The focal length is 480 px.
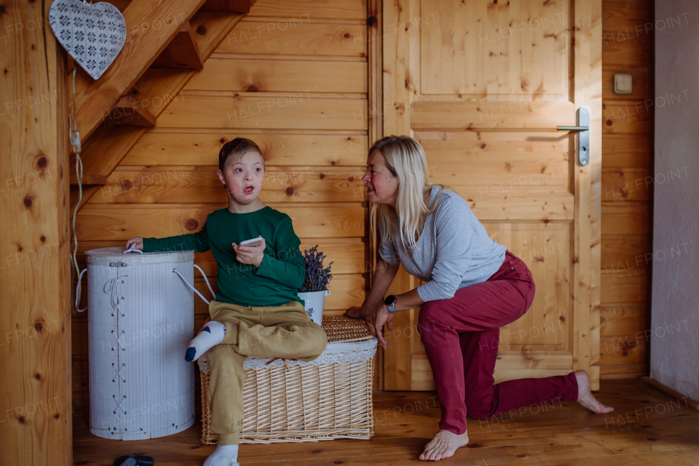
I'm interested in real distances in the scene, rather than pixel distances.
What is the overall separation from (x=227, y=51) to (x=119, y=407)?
1436 millimetres

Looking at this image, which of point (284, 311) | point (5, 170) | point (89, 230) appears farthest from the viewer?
point (89, 230)

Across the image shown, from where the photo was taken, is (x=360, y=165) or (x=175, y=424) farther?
(x=360, y=165)

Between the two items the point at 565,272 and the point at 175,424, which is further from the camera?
the point at 565,272

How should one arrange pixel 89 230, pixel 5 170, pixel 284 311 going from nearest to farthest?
pixel 5 170
pixel 284 311
pixel 89 230

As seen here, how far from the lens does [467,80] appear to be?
6.89 ft

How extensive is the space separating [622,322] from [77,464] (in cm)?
232

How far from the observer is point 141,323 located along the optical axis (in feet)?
5.38

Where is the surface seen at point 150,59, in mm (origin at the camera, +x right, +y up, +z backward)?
(-595, 517, -1441)

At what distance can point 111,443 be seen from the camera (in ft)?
5.42

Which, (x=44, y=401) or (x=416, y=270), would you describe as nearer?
(x=44, y=401)

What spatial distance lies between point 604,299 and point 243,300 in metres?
1.71

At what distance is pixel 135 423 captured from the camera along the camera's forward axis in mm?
1664

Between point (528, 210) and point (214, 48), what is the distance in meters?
1.51

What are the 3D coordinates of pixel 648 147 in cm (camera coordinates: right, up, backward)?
(141, 41, -228)

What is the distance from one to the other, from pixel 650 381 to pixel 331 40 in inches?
82.5

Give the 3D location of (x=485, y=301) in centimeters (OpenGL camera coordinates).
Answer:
(46, -23, -163)

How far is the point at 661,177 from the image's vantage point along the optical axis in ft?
7.09

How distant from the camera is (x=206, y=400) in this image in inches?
65.7

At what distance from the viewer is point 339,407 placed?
1676 mm

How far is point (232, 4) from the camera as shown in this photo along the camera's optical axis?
6.31 ft

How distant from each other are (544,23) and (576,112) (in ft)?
1.36

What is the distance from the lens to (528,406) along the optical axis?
1.87 m
